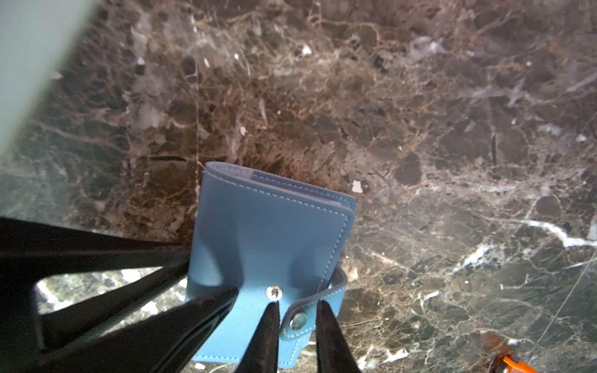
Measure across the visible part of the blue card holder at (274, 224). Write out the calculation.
True size ≈ 8.1 cm
Edge pixels: (190, 259), (346, 279)
Size in the image = √((346 − 190)² + (279 − 259)²) = 157 px
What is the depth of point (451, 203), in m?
0.125
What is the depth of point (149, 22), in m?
0.087
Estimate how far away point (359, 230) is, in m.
0.125
